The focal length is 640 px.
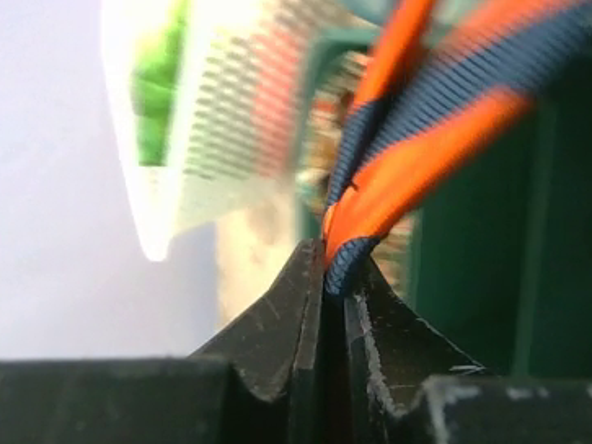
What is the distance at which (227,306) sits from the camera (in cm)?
69.8

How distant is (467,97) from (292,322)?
0.139ft

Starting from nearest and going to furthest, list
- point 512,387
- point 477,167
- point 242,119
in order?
point 512,387
point 477,167
point 242,119

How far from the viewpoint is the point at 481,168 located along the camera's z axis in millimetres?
209

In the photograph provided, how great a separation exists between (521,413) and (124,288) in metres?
0.72

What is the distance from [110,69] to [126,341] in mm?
299

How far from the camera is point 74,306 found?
0.71m

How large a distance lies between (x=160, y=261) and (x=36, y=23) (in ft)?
0.91

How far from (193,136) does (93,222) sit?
0.33 metres

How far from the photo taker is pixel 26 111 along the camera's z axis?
2.089 ft

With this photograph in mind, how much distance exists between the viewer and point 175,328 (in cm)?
75.4

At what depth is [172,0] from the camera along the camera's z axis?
458mm

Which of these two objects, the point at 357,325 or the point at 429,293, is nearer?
the point at 357,325

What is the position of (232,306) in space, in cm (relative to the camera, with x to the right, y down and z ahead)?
(-6.5, 8.7, 68.5)

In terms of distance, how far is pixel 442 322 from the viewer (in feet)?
0.74

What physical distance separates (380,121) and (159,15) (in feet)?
1.31

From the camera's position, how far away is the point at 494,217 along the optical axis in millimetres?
217

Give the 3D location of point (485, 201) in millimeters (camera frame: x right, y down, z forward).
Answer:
(64, -7, 214)

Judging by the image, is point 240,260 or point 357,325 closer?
point 357,325

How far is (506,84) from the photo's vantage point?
0.290 ft

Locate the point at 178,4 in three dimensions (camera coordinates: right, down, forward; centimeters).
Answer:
(-8.3, -15.5, 45.3)

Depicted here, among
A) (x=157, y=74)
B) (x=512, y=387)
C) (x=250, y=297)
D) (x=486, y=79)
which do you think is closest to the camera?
(x=512, y=387)

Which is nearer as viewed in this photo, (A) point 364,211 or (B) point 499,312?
(A) point 364,211
